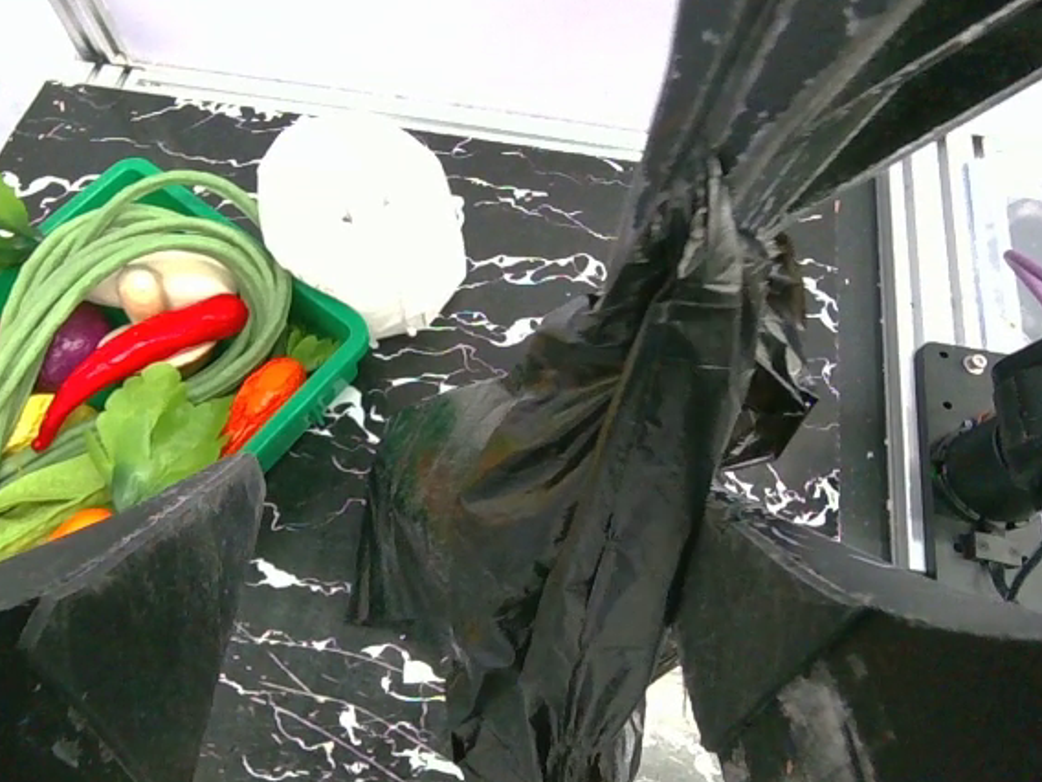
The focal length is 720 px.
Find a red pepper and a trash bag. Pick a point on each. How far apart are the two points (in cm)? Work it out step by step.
Red pepper: pixel (219, 316), depth: about 48.2 cm
Trash bag: pixel (553, 597), depth: about 13.8 cm
Difference across the image: about 20.0 cm
Depth difference = 48.2 - 13.8 = 34.4 cm
Total distance = sqrt(difference across the image^2 + depth difference^2) = sqrt(20.0^2 + 34.4^2) = 39.8 cm
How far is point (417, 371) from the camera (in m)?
0.522
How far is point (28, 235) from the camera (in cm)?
48.9
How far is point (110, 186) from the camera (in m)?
0.523
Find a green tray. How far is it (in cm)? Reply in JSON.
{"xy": [316, 312], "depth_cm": 48.5}
